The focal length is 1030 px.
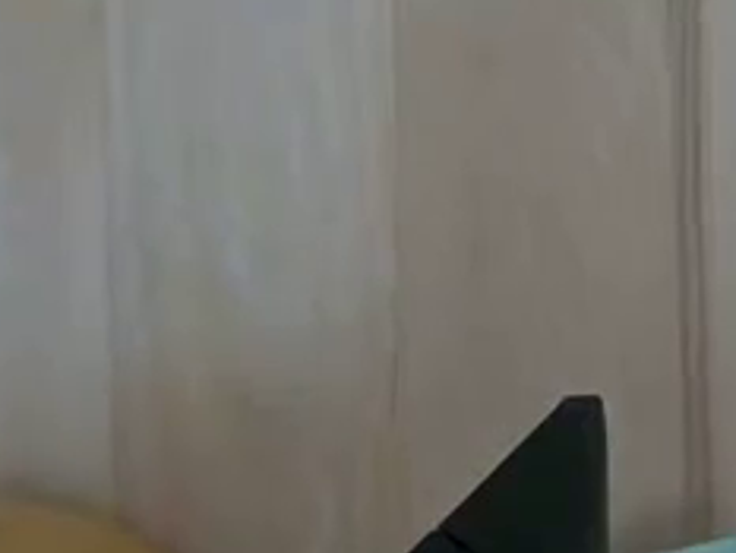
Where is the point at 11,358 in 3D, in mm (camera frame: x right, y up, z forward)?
(-56, -13, 181)

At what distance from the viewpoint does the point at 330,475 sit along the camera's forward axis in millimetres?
176

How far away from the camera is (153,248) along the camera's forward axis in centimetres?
17.8

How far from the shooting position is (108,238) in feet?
0.586

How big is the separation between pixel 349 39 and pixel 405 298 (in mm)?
44

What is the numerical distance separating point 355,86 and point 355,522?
0.073 m

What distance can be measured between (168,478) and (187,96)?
0.063m

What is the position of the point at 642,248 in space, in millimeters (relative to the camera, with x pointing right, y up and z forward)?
(47, 5, 170)

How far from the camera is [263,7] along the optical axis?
17.6 centimetres

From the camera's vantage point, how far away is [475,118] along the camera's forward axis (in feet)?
0.565

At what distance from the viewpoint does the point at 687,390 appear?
169 mm

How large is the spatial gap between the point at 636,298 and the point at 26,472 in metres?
0.104

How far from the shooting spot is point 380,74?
17.4cm

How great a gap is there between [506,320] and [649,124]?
4.1 centimetres

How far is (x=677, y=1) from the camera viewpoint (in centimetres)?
16.8

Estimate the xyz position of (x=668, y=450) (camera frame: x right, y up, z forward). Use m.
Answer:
(0.051, -0.030, 0.170)

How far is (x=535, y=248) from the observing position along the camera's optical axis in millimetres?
172

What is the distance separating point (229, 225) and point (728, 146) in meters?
0.085
